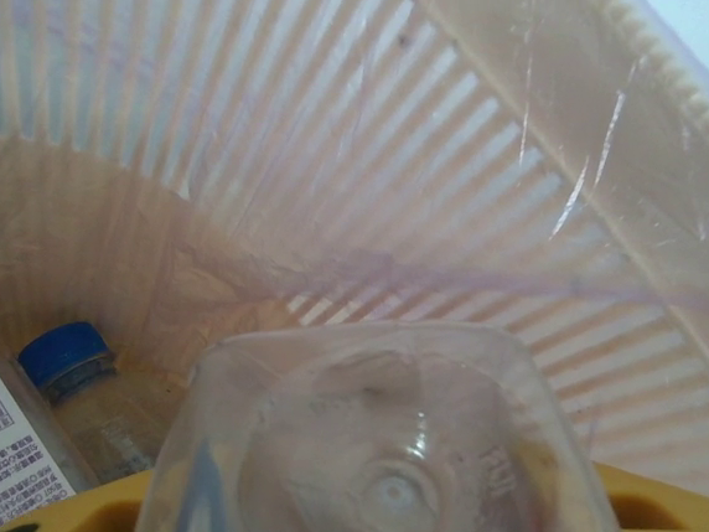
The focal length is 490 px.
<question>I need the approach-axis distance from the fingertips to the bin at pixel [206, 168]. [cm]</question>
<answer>5</answer>
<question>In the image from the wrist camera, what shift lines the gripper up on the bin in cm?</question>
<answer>left by 4, then up by 5</answer>
